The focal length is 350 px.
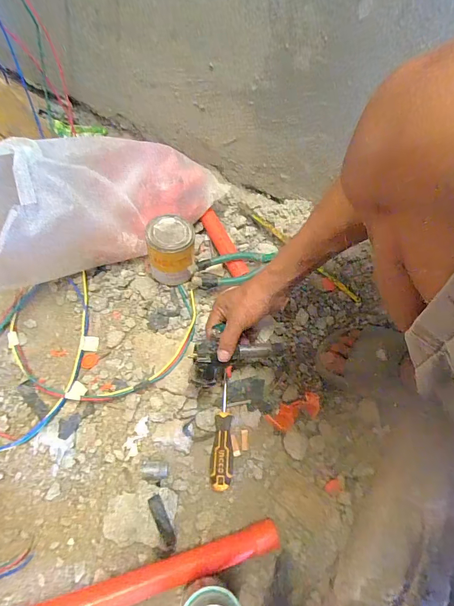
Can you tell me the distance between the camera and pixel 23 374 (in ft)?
1.90

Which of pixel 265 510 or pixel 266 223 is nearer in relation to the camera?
pixel 265 510

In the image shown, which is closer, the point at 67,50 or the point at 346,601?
the point at 346,601

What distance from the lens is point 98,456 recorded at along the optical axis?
522 mm

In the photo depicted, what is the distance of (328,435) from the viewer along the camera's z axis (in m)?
0.56

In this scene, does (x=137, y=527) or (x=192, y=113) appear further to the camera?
(x=192, y=113)

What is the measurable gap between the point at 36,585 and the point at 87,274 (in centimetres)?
47.5

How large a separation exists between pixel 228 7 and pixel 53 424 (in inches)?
25.85

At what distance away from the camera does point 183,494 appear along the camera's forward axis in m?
0.51

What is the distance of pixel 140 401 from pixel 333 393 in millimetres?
315

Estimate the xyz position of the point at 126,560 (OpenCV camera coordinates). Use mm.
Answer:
(-134, 344, 467)

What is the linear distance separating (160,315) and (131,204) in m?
0.20

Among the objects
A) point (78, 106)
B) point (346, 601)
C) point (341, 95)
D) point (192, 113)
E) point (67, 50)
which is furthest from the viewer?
point (78, 106)

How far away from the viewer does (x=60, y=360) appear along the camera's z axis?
0.60m

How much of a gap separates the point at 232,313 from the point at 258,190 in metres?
0.33

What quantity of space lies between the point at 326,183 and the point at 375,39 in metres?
0.23

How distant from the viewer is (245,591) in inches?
18.34

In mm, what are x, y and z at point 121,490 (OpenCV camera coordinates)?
(-151, 268, 500)

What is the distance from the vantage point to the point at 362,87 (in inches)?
18.42

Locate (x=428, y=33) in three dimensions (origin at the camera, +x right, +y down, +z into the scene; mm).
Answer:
(220, -295, 383)

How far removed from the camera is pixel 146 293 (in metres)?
0.66

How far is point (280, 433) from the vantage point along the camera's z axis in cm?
54.9

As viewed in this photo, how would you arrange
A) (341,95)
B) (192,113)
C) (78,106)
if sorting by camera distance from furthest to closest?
1. (78,106)
2. (192,113)
3. (341,95)
